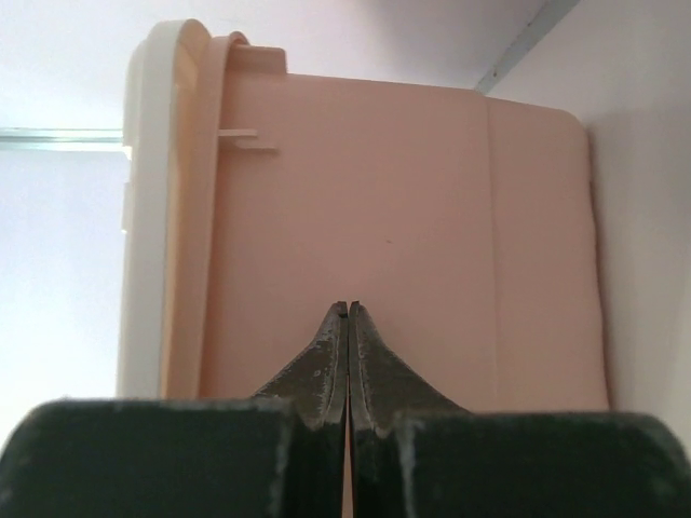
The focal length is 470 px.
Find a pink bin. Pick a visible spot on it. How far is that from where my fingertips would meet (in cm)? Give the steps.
Where the fingertips would meet: at (348, 312), depth: about 14.9 cm
Pink bin: at (325, 189), depth: about 14.9 cm
Ahead = object depth - fingertip depth = 14.9 - 14.9 = 0.0 cm
Right of the fingertips: about -0.7 cm
Down from the fingertips: about -3.9 cm
Total distance = sqrt(ahead^2 + right^2 + down^2) = sqrt(0.0^2 + (-0.7)^2 + (-3.9)^2) = 4.0 cm
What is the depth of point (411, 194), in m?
0.151
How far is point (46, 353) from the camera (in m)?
0.766
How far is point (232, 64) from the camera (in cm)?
15.3
